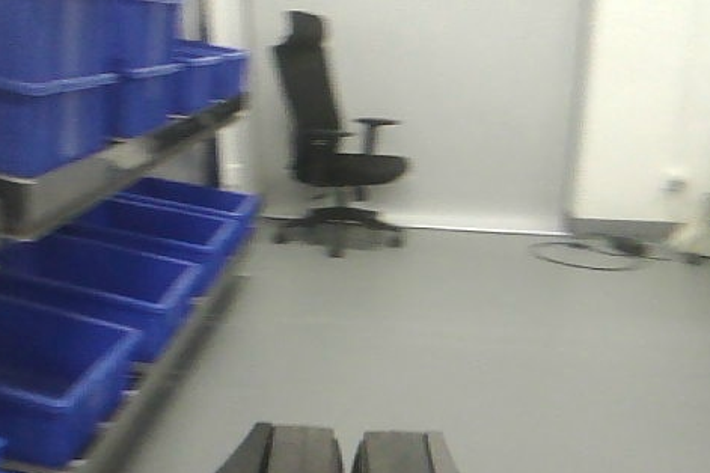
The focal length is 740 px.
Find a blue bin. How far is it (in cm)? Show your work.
Pixel: (3, 125)
Opposite edges: (21, 176), (24, 83)
Size in pixels = √((24 - 21)² + (176 - 83)²) = 93 px
Real size ≈ 12.9 cm
Depth = focal length × real size / size in pixels = 740 × 12.9 / 93 = 102.6 cm
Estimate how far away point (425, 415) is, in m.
2.058
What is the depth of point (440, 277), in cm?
327.4
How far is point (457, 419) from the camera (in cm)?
204.0
